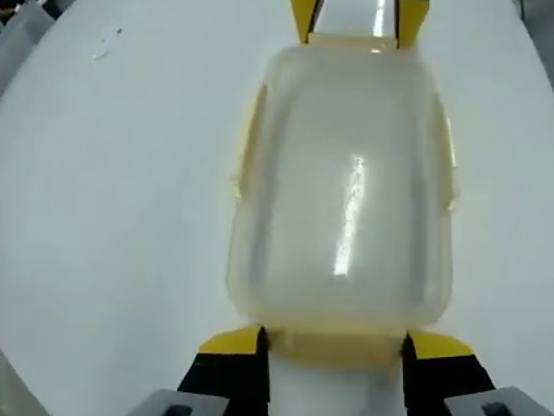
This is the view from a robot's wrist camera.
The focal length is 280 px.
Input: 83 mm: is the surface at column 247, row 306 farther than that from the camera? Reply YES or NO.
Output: YES
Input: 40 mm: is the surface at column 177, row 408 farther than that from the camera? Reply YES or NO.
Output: YES
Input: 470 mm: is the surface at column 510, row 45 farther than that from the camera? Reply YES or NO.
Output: NO
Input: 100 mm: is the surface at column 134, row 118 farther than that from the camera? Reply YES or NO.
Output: YES
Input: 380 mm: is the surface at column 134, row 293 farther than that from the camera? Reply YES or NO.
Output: NO
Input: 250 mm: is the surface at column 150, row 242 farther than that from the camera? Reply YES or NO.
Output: NO
